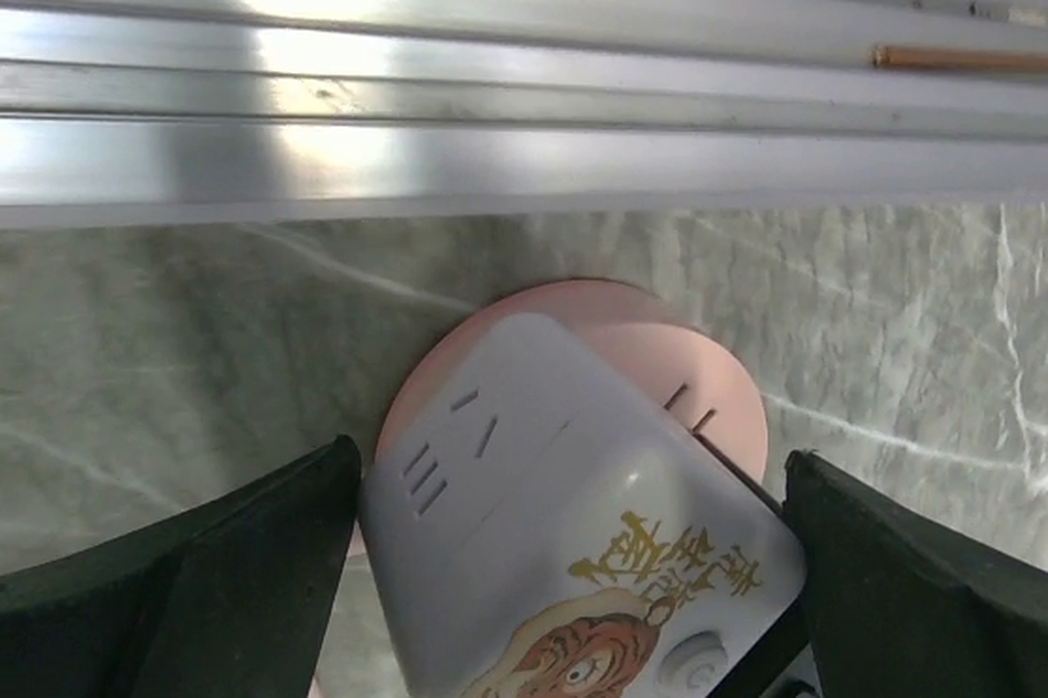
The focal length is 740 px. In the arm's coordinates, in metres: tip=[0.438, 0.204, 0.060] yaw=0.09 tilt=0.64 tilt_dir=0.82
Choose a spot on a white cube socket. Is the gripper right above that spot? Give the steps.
White cube socket: at (574, 569)
Going straight down, the gripper lands at: (570, 464)
Error right in the image ≈ -0.019 m
Error up in the image ≈ 0.012 m, after correcting for the viewing angle (in raw pixels, the point is below the landing spot)
Image right, in the arm's axes = (cos(yaw), sin(yaw)) = (cos(0.09), sin(0.09)) = (0.996, 0.090)
Image up, in the arm's axes = (-sin(yaw), cos(yaw)) = (-0.090, 0.996)
Move = error right × image right + error up × image up = -0.019 × (0.996, 0.090) + 0.012 × (-0.090, 0.996) = (-0.020, 0.010) m
Target = tip + move = (0.438, 0.204) + (-0.020, 0.010) = (0.418, 0.214) m
Distance to move = √((-0.020)² + 0.010²) = 0.022 m
Lined up (within 0.02 m)? 0.022 ≥ 0.02, so no
